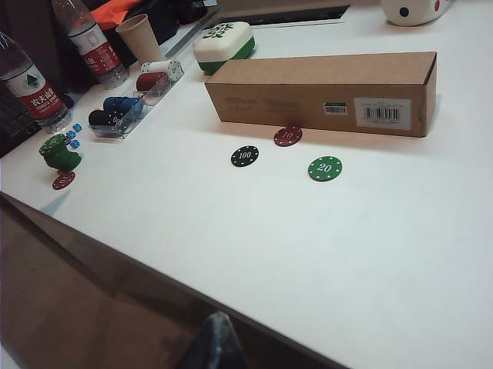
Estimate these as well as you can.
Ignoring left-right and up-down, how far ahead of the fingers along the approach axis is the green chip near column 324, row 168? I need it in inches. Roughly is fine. About 11 in.
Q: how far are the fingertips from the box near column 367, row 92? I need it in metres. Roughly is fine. About 0.34 m.
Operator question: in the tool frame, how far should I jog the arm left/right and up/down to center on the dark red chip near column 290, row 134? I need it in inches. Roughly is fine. Move 2 in right and 4 in down.
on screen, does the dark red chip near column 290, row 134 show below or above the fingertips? The dark red chip near column 290, row 134 appears above the fingertips in the camera image.
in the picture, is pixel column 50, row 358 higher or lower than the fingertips Pixel column 50, row 358 is lower in the picture.
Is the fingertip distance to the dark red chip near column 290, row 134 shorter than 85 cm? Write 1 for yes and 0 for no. 1
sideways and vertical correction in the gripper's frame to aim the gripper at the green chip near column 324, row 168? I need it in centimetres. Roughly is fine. It's 9 cm right and 11 cm down in the gripper's frame.
